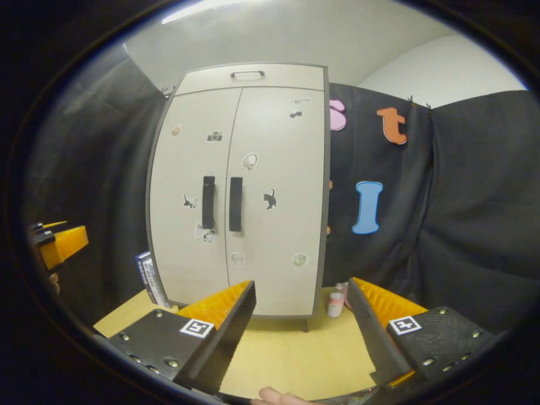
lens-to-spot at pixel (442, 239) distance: 59.4 cm
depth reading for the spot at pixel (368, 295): 10.6 cm
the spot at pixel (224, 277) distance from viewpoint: 48.5 cm
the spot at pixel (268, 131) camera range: 44.6 cm
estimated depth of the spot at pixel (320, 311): 65.1 cm
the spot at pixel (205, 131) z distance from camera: 45.2 cm
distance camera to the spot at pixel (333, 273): 87.9 cm
